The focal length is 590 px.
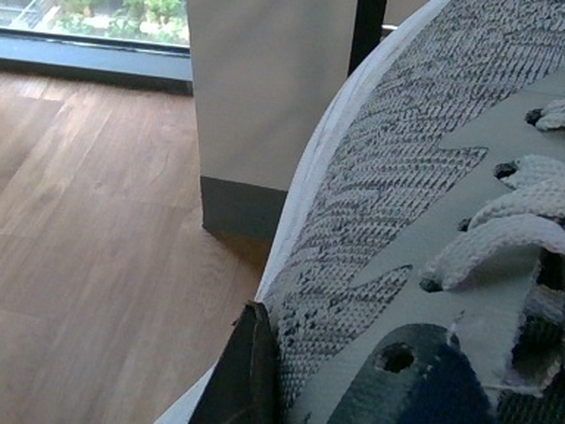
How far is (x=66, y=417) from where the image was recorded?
2.261 feet

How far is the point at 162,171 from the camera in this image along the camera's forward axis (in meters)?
0.99

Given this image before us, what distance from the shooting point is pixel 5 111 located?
110.4 cm

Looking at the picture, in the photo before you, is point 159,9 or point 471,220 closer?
point 471,220

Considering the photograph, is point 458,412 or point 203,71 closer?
point 458,412

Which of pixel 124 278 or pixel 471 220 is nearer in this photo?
pixel 471 220

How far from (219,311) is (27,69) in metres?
0.75

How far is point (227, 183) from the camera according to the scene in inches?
31.85

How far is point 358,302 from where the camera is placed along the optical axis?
0.276 ft

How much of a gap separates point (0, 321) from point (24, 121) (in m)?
0.46

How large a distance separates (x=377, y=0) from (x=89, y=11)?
3.406ft

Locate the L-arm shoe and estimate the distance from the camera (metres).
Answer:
(453, 174), 0.095 metres

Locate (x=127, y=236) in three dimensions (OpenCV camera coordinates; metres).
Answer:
(-0.240, 0.037, 0.890)

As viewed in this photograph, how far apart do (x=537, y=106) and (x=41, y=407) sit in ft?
2.40

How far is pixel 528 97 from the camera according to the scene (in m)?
0.10

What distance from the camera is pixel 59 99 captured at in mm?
1131

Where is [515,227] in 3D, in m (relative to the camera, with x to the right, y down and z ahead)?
(0.029, 0.002, 0.077)

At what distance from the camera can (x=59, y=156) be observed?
1.01m
